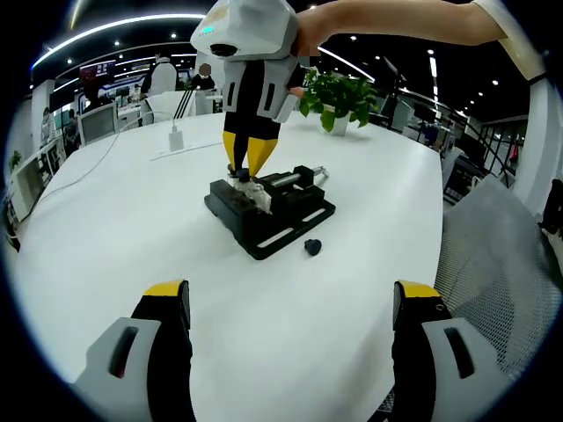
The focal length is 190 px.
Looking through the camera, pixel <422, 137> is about 3.667 metres away.
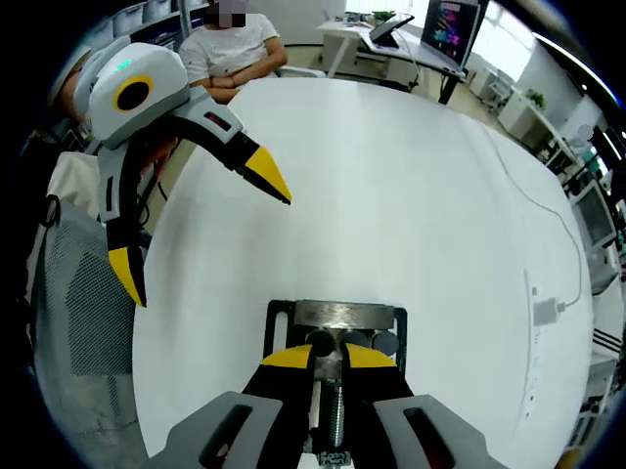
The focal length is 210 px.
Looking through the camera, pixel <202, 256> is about 0.204 metres away.
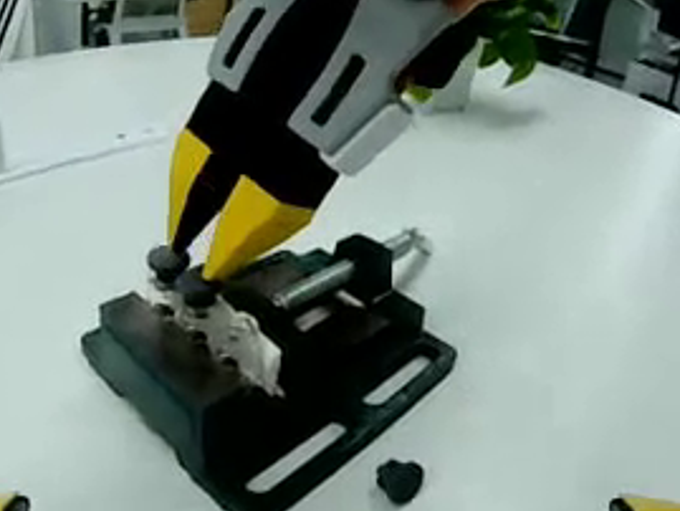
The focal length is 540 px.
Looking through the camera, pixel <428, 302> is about 0.334 metres away.
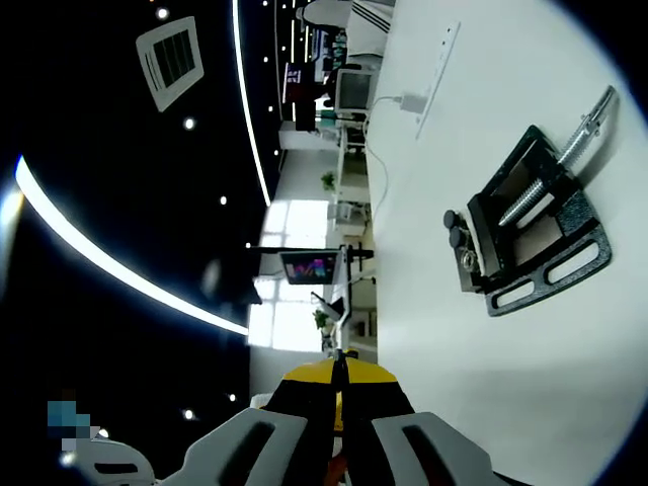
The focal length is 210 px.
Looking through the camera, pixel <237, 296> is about 1.057 metres away.
